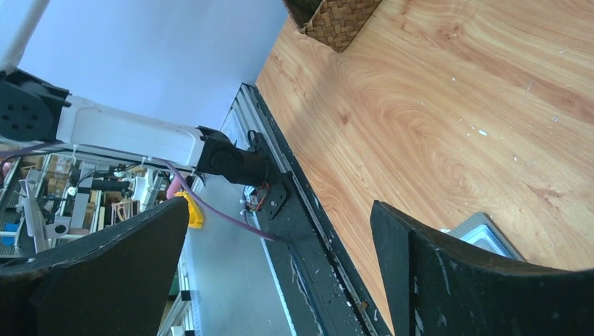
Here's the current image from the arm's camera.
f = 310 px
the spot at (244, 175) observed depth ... 561 mm
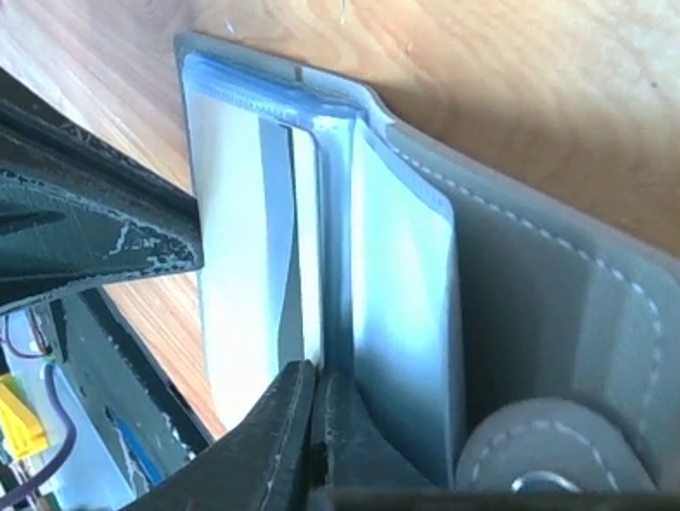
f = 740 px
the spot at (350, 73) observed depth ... 135 mm
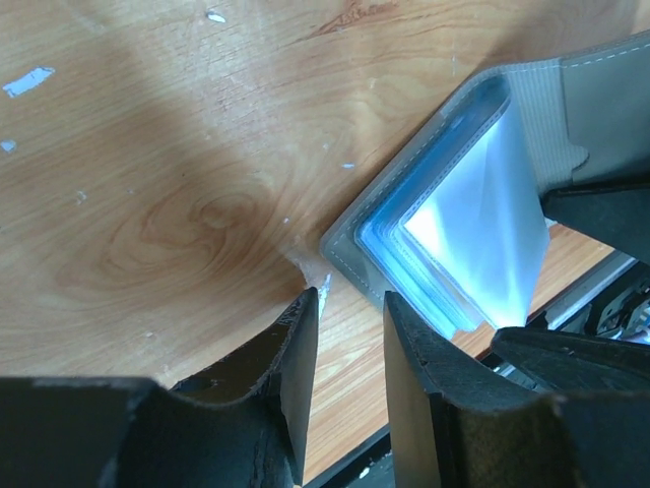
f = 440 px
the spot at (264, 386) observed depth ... 73 mm
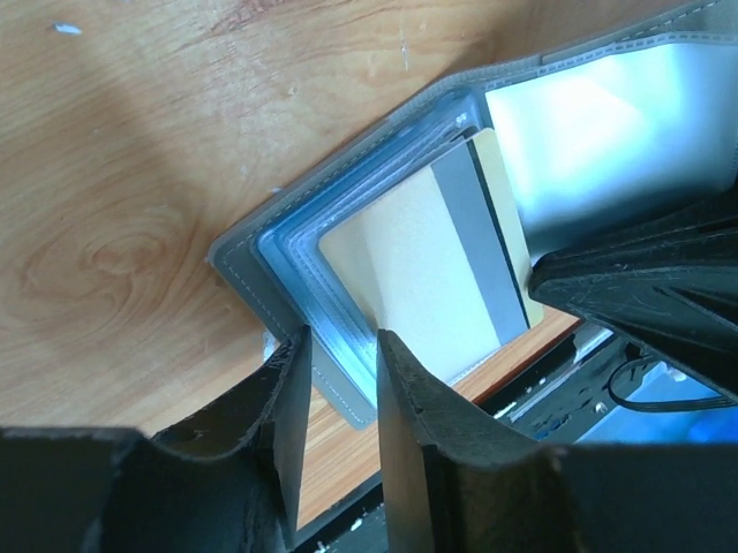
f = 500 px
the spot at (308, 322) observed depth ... 143 mm
